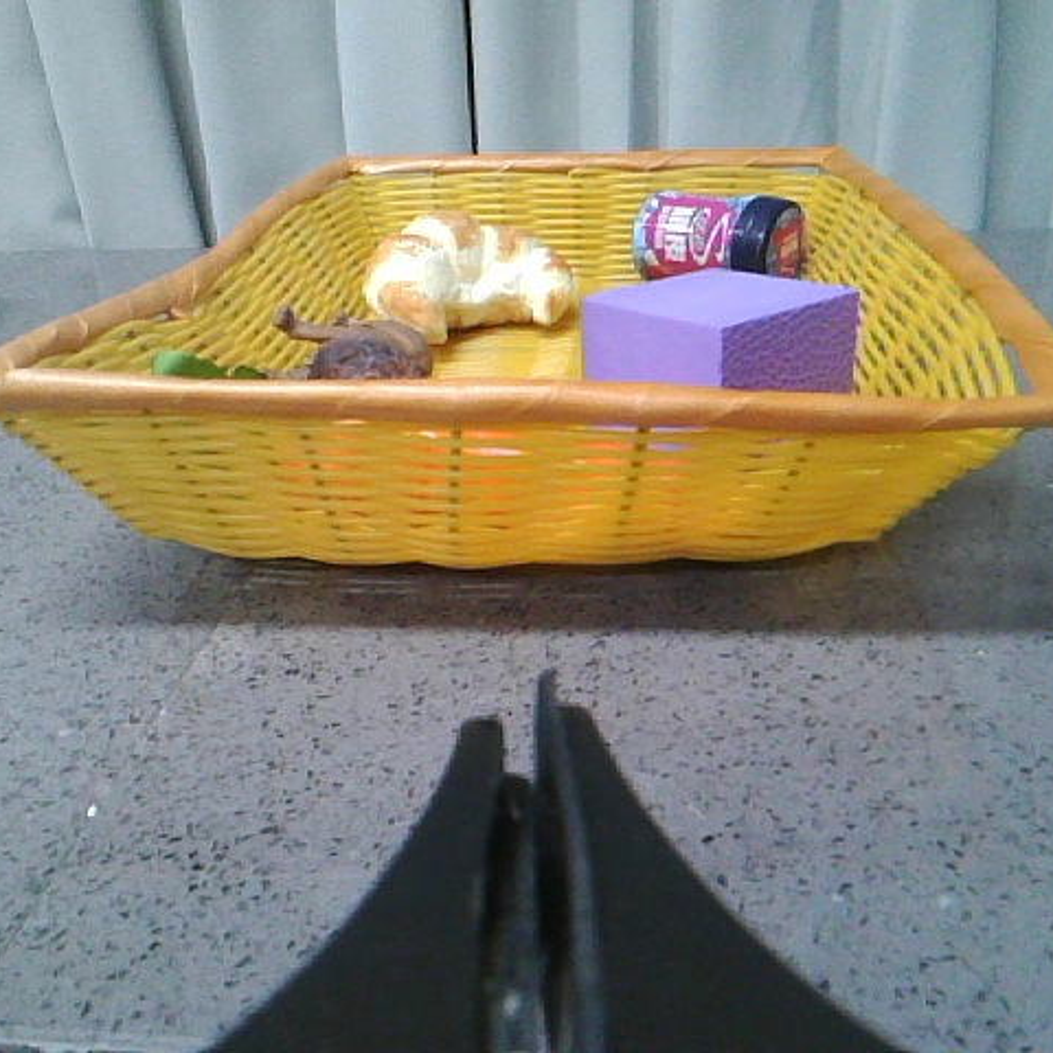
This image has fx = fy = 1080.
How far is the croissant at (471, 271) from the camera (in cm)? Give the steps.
Physical size: about 9.4 cm
Endpoints: (366, 289), (561, 257)
Size in pixels = sqrt((561 - 366)^2 + (289 - 257)^2) = 198 px
Distance from the camera = focal length * physical size / size in pixels = 1080 * 9.4 / 198 = 51.3 cm
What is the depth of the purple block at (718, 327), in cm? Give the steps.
Physical size: about 8.1 cm
Endpoints: (585, 319), (859, 337)
Size in pixels = sqrt((859 - 585)^2 + (337 - 319)^2) = 275 px
Distance from the camera = focal length * physical size / size in pixels = 1080 * 8.1 / 275 = 31.8 cm
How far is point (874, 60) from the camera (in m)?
0.68
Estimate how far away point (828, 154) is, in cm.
58.3
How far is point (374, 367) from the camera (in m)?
0.39
